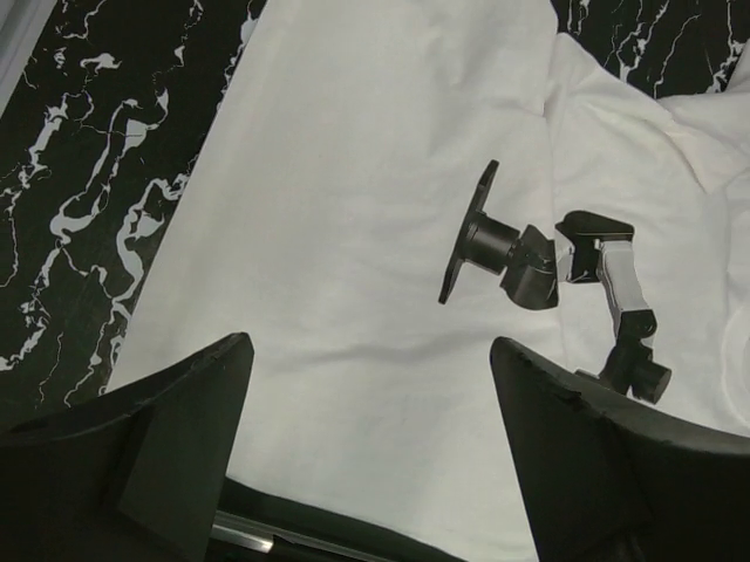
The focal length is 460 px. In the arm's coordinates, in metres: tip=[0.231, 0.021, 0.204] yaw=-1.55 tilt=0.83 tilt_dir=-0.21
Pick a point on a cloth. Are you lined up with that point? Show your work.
Cloth: at (366, 114)
Where the gripper would land if lowered straight down: (308, 293)
Offset right in the picture ~ 0.042 m
Offset up in the picture ~ 0.134 m
Picture right, in the arm's axes = (cos(yaw), sin(yaw)) = (cos(-1.55), sin(-1.55)) = (0.021, -1.000)
Picture up, in the arm's axes = (-sin(yaw), cos(yaw)) = (1.000, 0.021)
Move = offset right * picture right + offset up * picture up = 0.042 * (0.021, -1.000) + 0.134 * (1.000, 0.021) = (0.135, -0.039) m
Goal = tip + move = (0.231, 0.021) + (0.135, -0.039) = (0.366, -0.018) m
Length of the move = sqrt(0.135**2 + (-0.039)**2) = 0.141 m
Lined up (within 0.02 m)? 0.141 >= 0.02, so no
